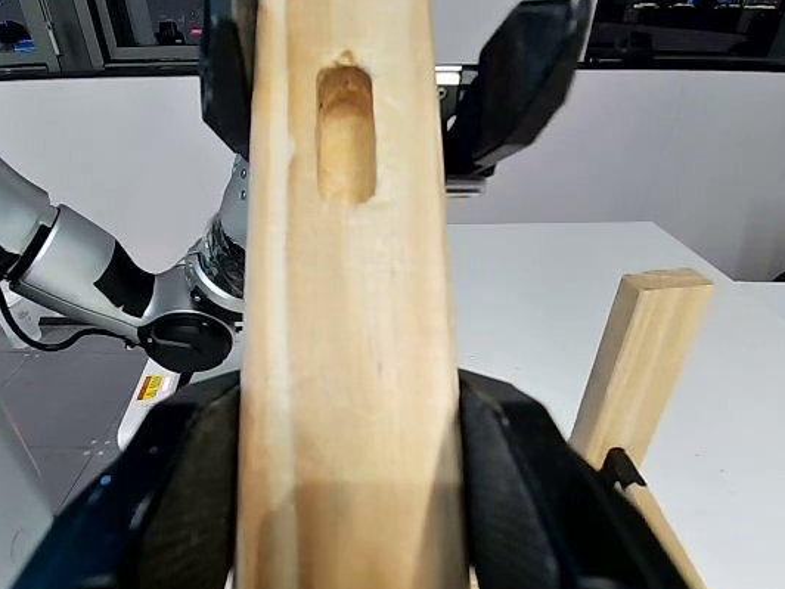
**Question:** I'd like to know the width of the mortise at (344, 87).
**Answer:** 0.5 in

**Question:** Tell me how long the mortise at (344, 87) is, end to end.
**Answer:** 1.1 in

